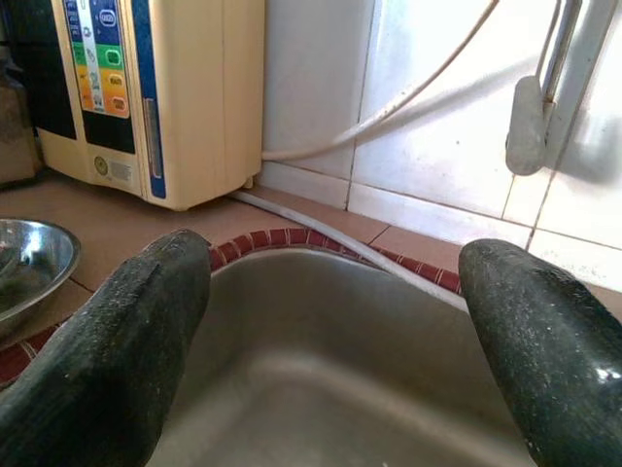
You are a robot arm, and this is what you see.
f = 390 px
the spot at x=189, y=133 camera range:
347 mm
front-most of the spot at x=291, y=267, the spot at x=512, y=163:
the spot at x=512, y=163
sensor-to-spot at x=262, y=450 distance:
342 mm
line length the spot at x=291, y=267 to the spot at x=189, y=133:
156 mm
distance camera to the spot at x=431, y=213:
401 mm
